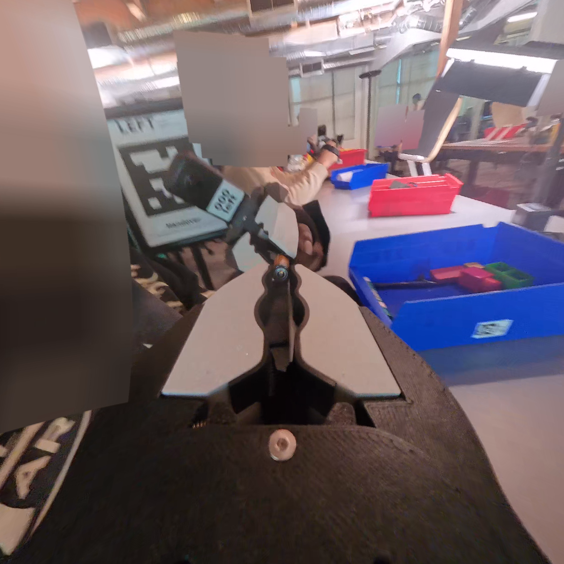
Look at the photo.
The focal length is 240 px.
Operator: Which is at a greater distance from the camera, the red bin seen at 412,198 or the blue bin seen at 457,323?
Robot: The red bin
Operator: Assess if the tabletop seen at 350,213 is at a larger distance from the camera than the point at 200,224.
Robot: Yep
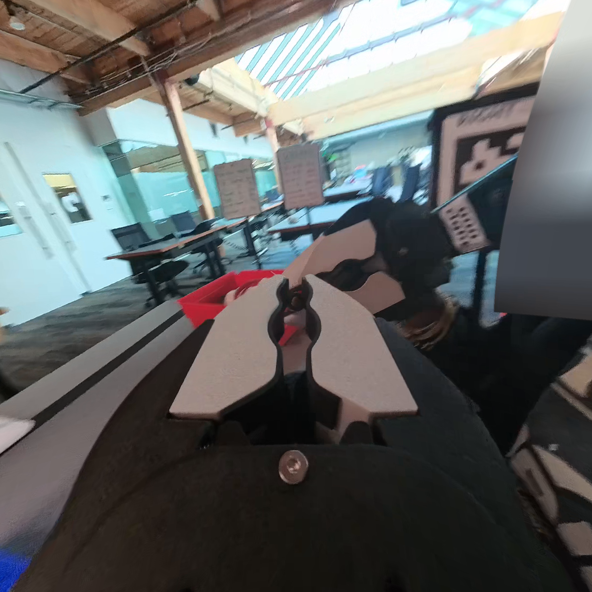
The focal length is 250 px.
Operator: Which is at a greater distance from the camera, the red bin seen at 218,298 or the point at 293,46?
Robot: The point at 293,46
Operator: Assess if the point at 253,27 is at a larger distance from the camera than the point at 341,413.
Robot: Yep
